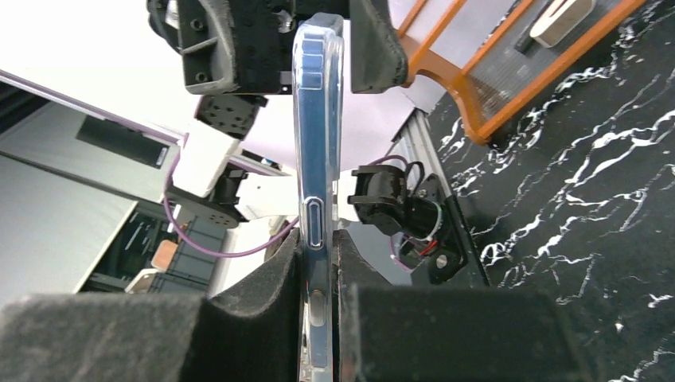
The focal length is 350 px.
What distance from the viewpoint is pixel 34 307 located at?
0.106 feet

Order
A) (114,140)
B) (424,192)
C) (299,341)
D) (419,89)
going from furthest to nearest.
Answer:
(114,140) → (419,89) → (424,192) → (299,341)

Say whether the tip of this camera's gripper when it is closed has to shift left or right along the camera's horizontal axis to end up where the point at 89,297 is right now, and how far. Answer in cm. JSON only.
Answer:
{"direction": "left", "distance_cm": 1.6}

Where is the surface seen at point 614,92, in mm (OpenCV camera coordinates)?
(284, -105, 350)

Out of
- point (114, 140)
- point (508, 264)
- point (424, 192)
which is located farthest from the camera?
point (114, 140)

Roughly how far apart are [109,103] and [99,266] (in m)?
2.355

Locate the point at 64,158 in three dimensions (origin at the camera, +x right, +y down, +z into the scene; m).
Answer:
(-2.234, -0.293, 2.790)

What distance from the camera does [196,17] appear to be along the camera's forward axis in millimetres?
199

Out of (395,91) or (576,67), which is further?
(395,91)

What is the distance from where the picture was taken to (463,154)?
0.547 meters

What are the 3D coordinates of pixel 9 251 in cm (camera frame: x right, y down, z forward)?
(-222.5, 38.3, 231.6)

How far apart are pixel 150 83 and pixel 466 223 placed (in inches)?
25.74

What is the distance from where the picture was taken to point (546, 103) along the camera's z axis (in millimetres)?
429

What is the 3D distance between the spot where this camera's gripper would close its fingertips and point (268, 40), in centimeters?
14.2

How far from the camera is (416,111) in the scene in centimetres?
77.7

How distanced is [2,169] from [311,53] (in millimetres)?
3517

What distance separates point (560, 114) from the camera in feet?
1.318

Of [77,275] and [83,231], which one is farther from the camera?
[83,231]

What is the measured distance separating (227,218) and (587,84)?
1.664ft

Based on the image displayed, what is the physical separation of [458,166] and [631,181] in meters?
0.255

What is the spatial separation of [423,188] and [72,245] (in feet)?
9.320

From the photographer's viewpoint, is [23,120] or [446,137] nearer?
[446,137]

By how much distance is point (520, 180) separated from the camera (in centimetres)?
42.1

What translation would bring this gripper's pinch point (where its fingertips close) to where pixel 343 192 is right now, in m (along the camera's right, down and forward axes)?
(0.016, -0.020, 0.352)

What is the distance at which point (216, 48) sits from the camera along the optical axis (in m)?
0.200

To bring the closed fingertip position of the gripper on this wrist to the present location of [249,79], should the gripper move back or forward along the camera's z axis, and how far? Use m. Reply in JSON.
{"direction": "forward", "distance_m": 0.075}

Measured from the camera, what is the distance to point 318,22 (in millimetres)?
104
